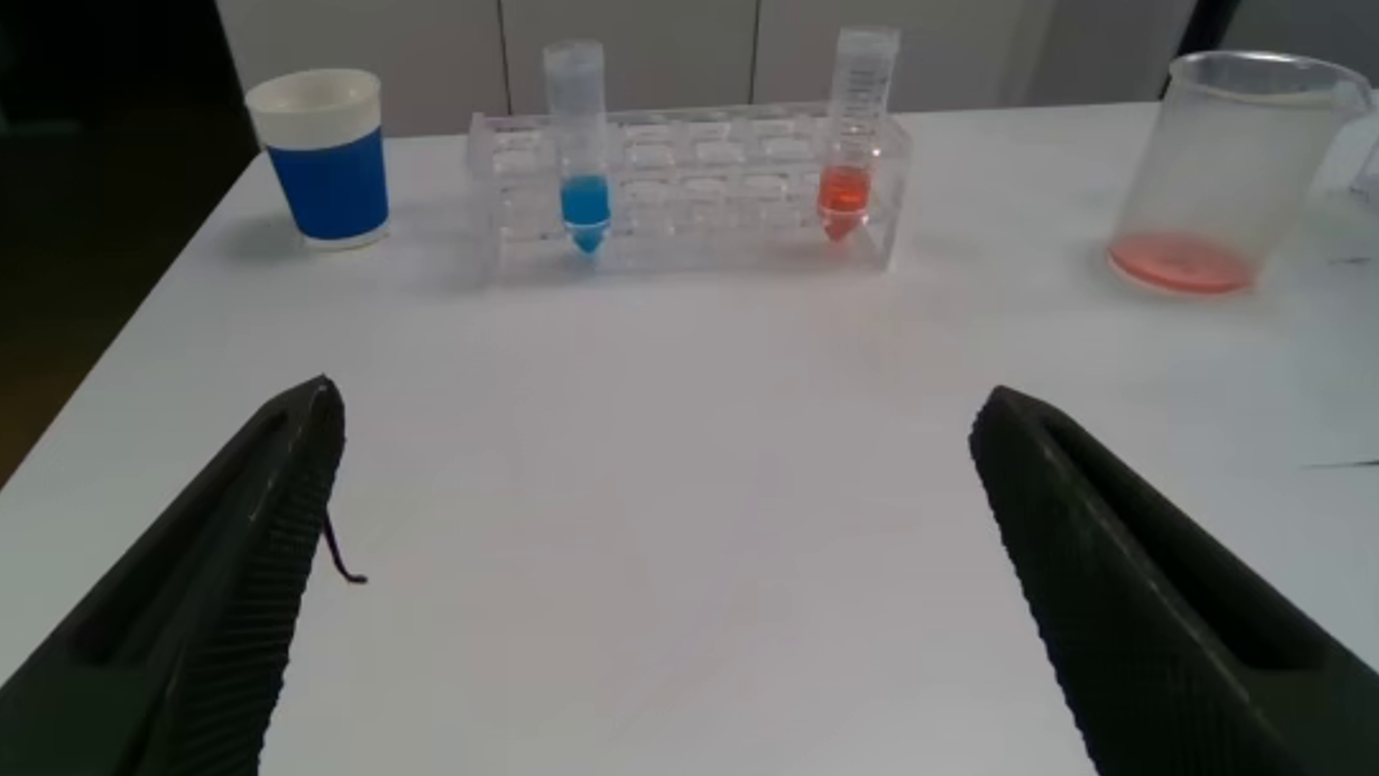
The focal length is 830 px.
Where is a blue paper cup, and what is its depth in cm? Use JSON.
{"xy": [315, 108], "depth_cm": 45.4}
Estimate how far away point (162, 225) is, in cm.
234.0
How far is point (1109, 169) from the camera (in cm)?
56.4
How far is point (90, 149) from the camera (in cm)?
278.6
